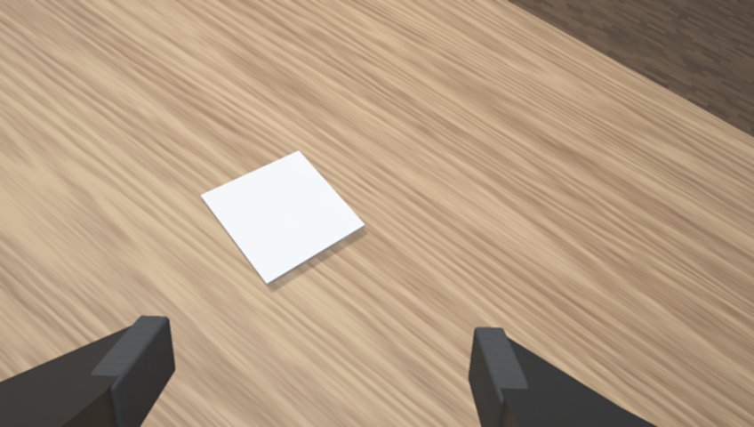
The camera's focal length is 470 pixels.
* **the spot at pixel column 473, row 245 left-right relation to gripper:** Right.
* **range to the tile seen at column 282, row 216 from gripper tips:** 9.6cm.
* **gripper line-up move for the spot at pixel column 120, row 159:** Left: 9.8cm and up: 2.1cm.
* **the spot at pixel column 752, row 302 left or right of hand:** Right.
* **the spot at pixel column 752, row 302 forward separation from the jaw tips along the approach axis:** 10.5cm.
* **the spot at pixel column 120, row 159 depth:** 20.0cm.
